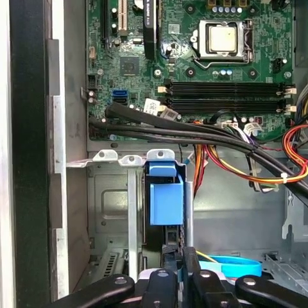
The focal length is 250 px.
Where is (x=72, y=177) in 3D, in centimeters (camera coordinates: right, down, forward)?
(-7.9, 2.3, 25.0)

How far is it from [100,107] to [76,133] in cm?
5.4

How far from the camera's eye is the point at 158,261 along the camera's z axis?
0.166 m

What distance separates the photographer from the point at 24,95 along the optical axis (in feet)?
0.460

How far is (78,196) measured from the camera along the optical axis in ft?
0.881

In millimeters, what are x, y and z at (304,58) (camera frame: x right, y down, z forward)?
(179, -113, 293)

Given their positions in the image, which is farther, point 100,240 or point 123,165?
point 100,240

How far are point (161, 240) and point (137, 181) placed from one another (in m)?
0.042

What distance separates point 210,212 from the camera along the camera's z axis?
31.7 cm

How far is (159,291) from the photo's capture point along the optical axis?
95mm

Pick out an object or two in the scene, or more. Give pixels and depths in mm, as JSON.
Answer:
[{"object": "disk", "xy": [164, 193], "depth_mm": 159}]

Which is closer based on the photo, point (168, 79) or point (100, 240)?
point (168, 79)

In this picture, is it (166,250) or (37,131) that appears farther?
(166,250)

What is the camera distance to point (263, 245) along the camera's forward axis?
31.9cm

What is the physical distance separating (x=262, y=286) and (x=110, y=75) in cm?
26.3

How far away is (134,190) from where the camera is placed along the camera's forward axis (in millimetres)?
162

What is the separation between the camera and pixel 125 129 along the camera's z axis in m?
0.235

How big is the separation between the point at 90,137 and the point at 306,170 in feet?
0.742
